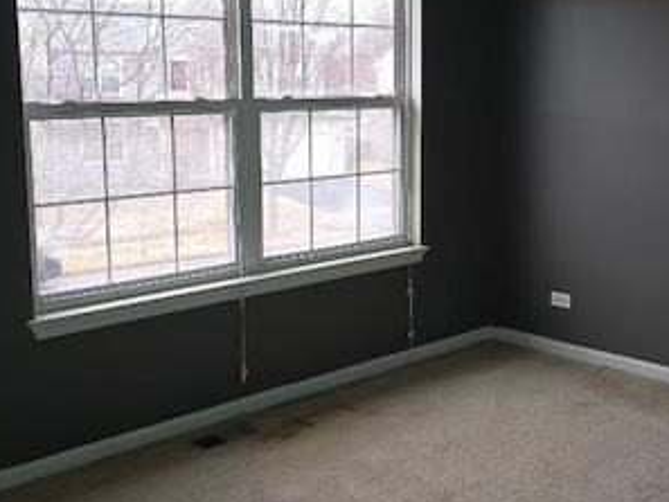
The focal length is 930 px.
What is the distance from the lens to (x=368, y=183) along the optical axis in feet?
14.8

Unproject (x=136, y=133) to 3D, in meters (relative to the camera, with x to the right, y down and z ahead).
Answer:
(-0.76, -0.45, 3.61)

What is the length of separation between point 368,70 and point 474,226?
1082 millimetres

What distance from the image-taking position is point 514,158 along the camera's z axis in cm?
489

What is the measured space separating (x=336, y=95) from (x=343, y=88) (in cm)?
6

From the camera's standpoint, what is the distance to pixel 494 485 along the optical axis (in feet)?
10.9

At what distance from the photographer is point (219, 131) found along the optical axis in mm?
3861

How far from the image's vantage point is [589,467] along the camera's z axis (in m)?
3.47

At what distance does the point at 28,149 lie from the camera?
10.9ft

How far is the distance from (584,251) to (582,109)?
707 mm

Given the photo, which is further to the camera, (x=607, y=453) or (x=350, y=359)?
(x=350, y=359)

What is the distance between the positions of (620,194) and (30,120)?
2707 millimetres

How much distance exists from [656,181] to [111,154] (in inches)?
97.0

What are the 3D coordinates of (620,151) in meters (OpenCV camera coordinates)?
(1.38, -0.48, 4.43)

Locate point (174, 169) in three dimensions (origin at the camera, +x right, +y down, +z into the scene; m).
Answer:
(-0.63, -0.32, 3.74)

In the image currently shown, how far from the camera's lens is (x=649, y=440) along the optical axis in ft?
12.1

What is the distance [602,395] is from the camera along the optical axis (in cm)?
421

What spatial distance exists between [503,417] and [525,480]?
0.62m

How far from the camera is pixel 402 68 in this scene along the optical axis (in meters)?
4.53

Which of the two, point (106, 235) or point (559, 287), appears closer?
point (106, 235)

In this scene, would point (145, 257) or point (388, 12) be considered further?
point (388, 12)
